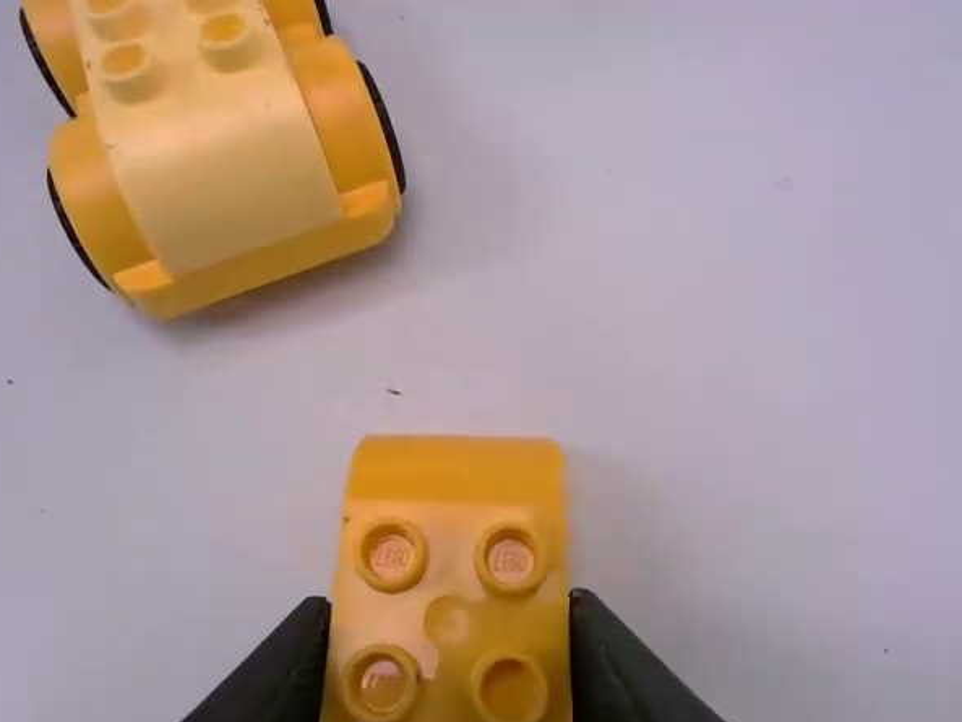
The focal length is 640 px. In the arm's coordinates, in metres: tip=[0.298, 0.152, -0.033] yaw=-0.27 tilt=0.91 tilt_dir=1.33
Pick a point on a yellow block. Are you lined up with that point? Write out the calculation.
Yellow block: pixel (451, 625)
Spot straight below the gripper: (449, 630)
Gap right in the image ≈ 0.001 m
Gap up in the image ≈ -0.002 m
Image right, in the arm's axes = (cos(yaw), sin(yaw)) = (cos(-0.27), sin(-0.27)) = (0.964, -0.267)
Image up, in the arm's axes = (-sin(yaw), cos(yaw)) = (0.267, 0.964)
Move = gap right * image right + gap up * image up = 0.001 * (0.964, -0.267) + (-0.002) * (0.267, 0.964) = (0.000, -0.002) m
Goal = tip + move = (0.298, 0.152) + (0.000, -0.002) = (0.298, 0.150) m
Length of the move = sqrt(0.000^2 + (-0.002)^2) = 0.002 m
Lined up (within 0.02 m)? 0.002 < 0.02, so yes
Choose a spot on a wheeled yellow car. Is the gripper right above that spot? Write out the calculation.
Wheeled yellow car: pixel (216, 154)
Spot straight below the gripper: (449, 630)
Gap right in the image ≈ -0.035 m
Gap up in the image ≈ 0.068 m
Image right, in the arm's axes = (cos(yaw), sin(yaw)) = (cos(-0.27), sin(-0.27)) = (0.964, -0.267)
Image up, in the arm's axes = (-sin(yaw), cos(yaw)) = (0.267, 0.964)
Move = gap right * image right + gap up * image up = -0.035 * (0.964, -0.267) + 0.068 * (0.267, 0.964) = (-0.016, 0.075) m
Goal = tip + move = (0.298, 0.152) + (-0.016, 0.075) = (0.282, 0.227) m
Length of the move = sqrt((-0.016)^2 + 0.075^2) = 0.077 m
Lined up (within 0.02 m)? 0.077 >= 0.02, so no
